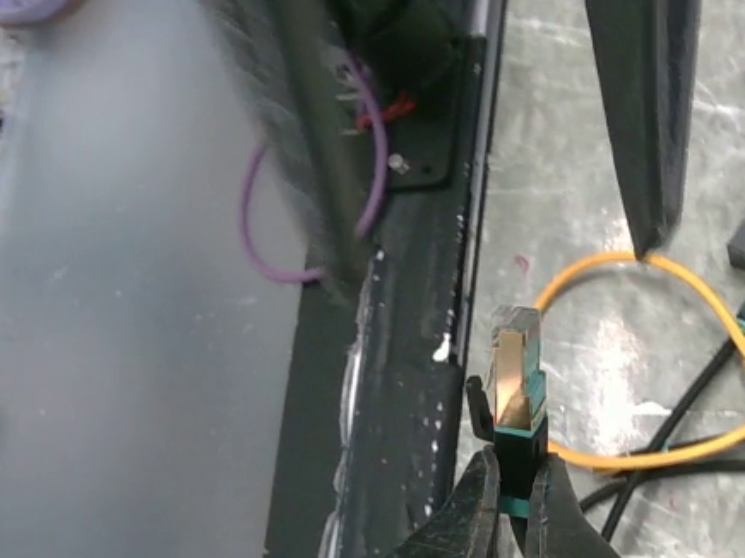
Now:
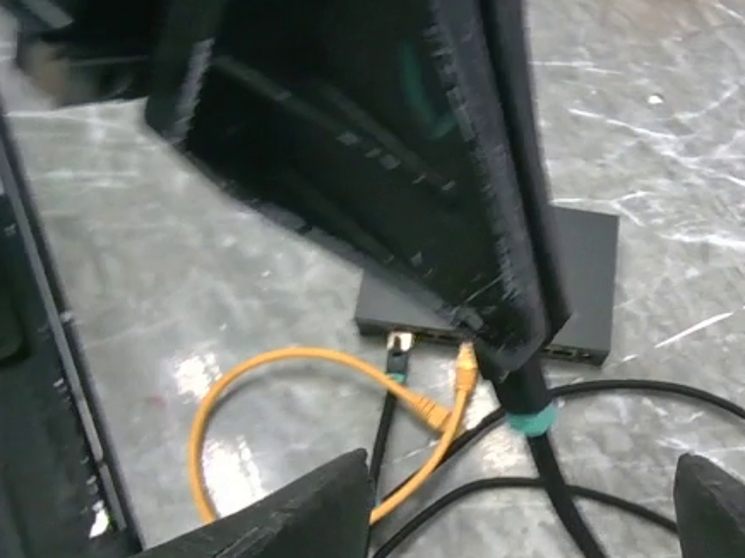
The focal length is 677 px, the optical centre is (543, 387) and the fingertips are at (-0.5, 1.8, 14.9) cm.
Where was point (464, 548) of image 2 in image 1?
[734, 538]
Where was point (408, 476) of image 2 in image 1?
[711, 435]
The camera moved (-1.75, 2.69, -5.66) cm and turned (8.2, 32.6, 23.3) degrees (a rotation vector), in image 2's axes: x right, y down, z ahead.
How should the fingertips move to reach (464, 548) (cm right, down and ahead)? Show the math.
In image 1: (734, 538)
Lens distortion: small
Without the rotation = (734, 538) rotated by (-8.2, -32.6, -23.3) degrees = (415, 628)
Disparity in y = 628 - 548 = 80 px
Pixels from centre = 628 - 387 = 241 px
Depth = (focal length * move down - pixels from centre * move ahead) / disparity = (677 * 2.69 - 241 * (-5.66)) / 80 = (1821.13 - (-1364.06)) / 80 = 3185.19 / 80 = 39.8 cm
Right of the camera = (x - centre x) * depth / focal length = (464 - 543) * 39.8 / 677 = -4.6 cm
Down from the camera = (y - centre y) * depth / focal length = (548 - 387) * 39.8 / 677 = 9.5 cm
From the fingertips = (right, down, depth) - fingertips = (-4.6, 9.5, 39.8) - (-0.5, 1.8, 14.9) = (-4.1, 7.7, 24.9) cm
Would closing now pinch that exact spot? no
